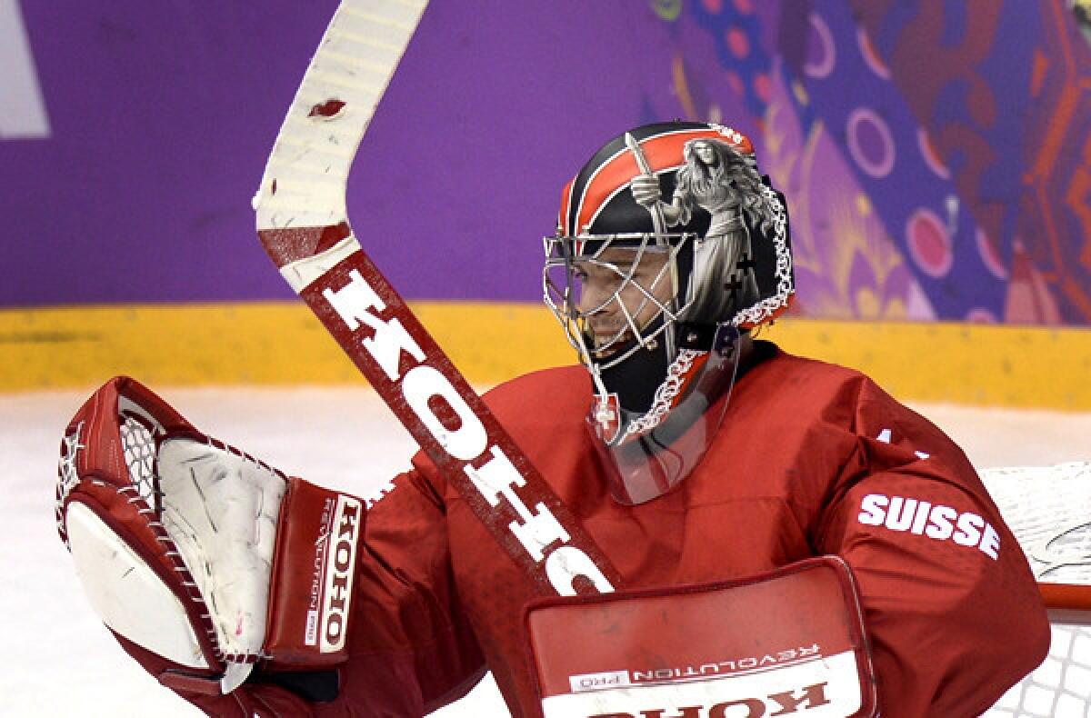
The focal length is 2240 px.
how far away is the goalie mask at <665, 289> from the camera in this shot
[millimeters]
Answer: 2147 millimeters
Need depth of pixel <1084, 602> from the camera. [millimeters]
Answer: 2214 millimeters
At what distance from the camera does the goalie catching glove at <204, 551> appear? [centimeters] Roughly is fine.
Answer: 211 centimeters
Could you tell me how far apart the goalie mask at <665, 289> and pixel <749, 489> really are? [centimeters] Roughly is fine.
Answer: 22 centimeters
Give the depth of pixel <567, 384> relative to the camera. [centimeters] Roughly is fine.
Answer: 229 centimeters
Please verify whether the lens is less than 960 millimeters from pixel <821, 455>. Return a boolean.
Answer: false
